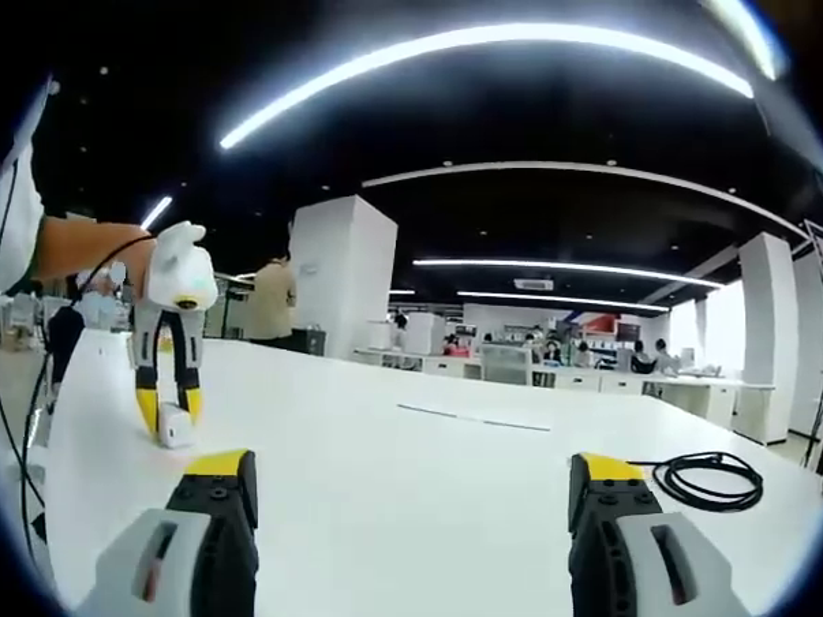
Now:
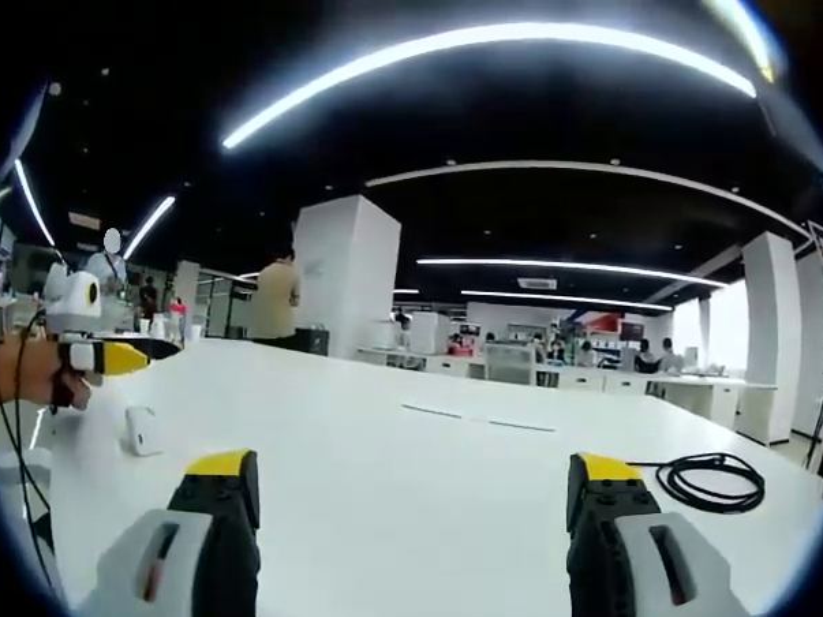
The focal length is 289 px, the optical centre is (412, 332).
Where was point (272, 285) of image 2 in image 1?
[268, 286]
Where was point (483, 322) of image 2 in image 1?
[480, 323]
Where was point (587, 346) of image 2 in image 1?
[583, 346]
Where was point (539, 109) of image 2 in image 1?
[536, 111]
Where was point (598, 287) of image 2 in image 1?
[594, 288]
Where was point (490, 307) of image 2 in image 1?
[487, 308]
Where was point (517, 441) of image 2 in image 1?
[514, 441]
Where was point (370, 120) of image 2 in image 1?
[367, 121]
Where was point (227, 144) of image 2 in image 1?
[224, 143]
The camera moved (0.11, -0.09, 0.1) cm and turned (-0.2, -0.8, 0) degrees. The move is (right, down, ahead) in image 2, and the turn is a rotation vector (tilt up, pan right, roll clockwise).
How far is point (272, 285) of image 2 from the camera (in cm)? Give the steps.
Match in image 1: (268, 286)
Lens distortion: too large to triangulate
Estimated depth ≈ 239.3 cm
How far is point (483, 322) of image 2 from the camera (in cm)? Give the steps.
Match in image 1: (480, 323)
Lens distortion: small
Corrected for the turn = (480, 323) rotated by (0.2, 0.8, 0) degrees = (484, 322)
Disparity in x = 484 − 483 = 1 px, too small to triangulate
Estimated depth ≈ 543.4 cm
